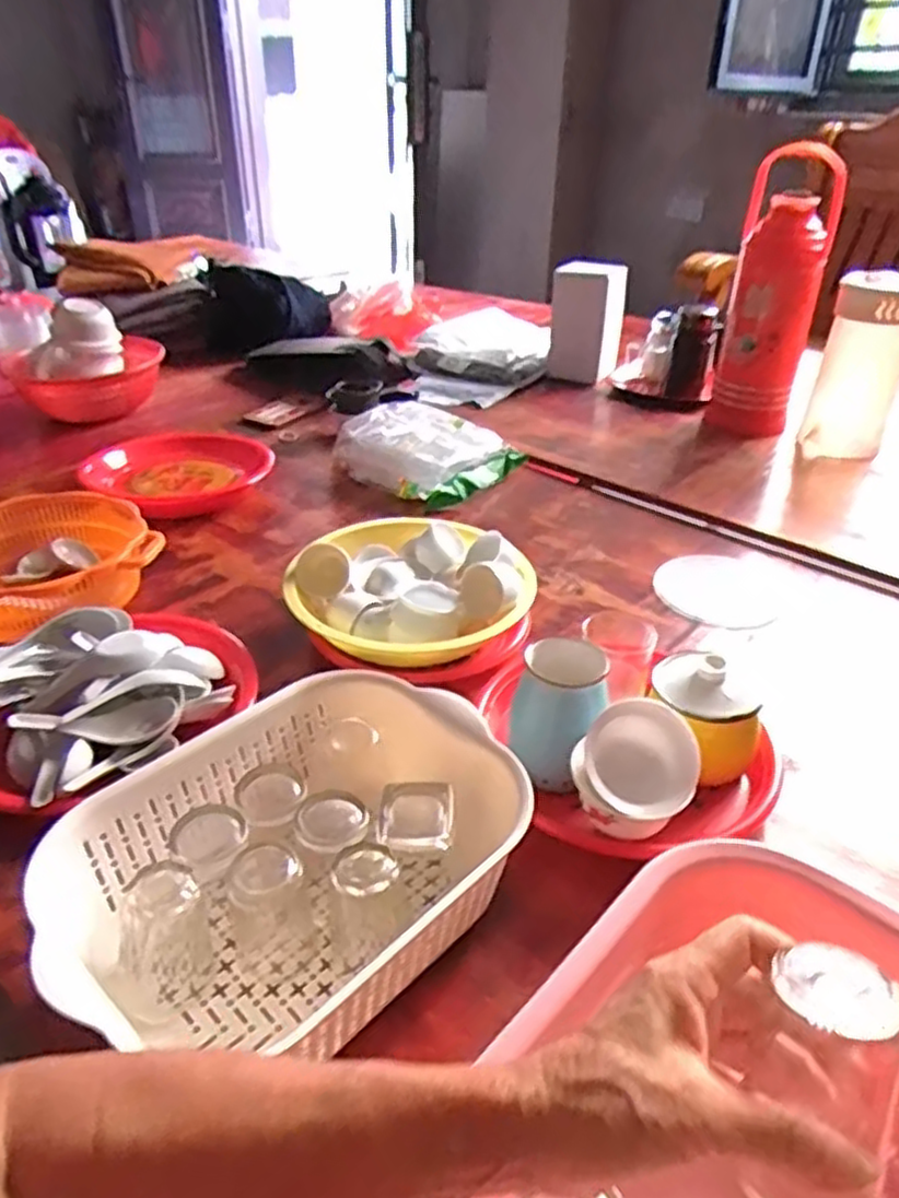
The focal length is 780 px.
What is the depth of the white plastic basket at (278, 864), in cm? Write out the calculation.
Opposite edges: (54, 1011), (515, 755)
True size ≈ 35.4 cm
Size in pixels = √((515 − 54)² + (1011 − 755)²) = 527 px
Depth = focal length × true size ÷ size in pixels = 780 × 35.4 ÷ 527 = 52.4 cm
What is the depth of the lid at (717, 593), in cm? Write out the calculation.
Opposite edges: (652, 582), (782, 601)
True size ≈ 15.7 cm
Size in pixels = √((782 − 652)² + (601 − 582)²) = 131 px
Depth = focal length × true size ÷ size in pixels = 780 × 15.7 ÷ 131 = 93.5 cm
